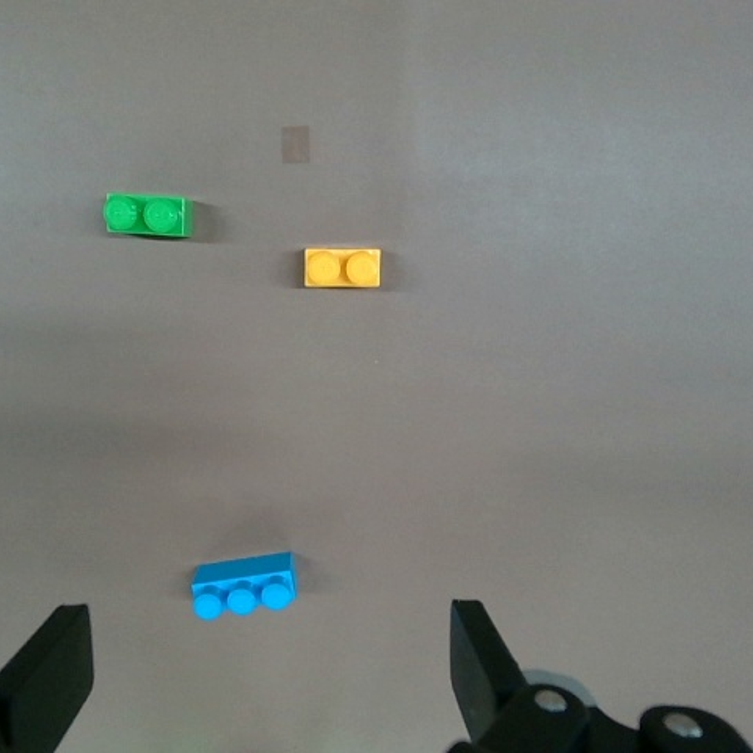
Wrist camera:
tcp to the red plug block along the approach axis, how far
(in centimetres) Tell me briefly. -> I can't spot any red plug block.
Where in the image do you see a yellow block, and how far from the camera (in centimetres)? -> <342, 269>, 50.5 cm
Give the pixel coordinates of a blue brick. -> <245, 587>
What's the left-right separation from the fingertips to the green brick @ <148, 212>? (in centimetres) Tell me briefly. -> About 12.2 cm left, I think.
